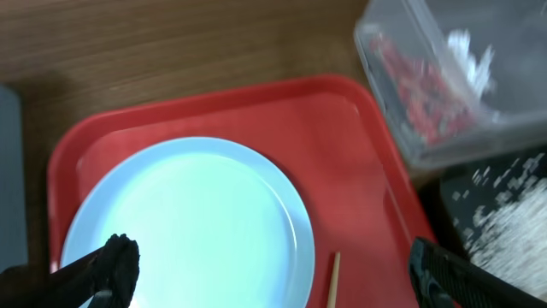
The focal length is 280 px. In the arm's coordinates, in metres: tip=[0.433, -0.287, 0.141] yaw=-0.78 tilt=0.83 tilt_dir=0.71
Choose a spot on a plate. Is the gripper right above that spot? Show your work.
Plate: at (189, 223)
Going straight down, the gripper lands at: (255, 258)
Offset right in the image: about -0.055 m
Offset up in the image: about 0.026 m
Image right, in the arm's axes = (cos(yaw), sin(yaw)) = (cos(-0.78), sin(-0.78)) = (0.711, -0.703)
Image up, in the arm's axes = (-sin(yaw), cos(yaw)) = (0.703, 0.711)
Move = offset right * image right + offset up * image up = -0.055 * (0.711, -0.703) + 0.026 * (0.703, 0.711) = (-0.021, 0.057) m
Target = tip + move = (0.433, -0.287) + (-0.021, 0.057) = (0.412, -0.230) m
Distance to move = sqrt((-0.021)^2 + 0.057^2) = 0.061 m
Lined up (within 0.02 m)? 0.061 >= 0.02, so no
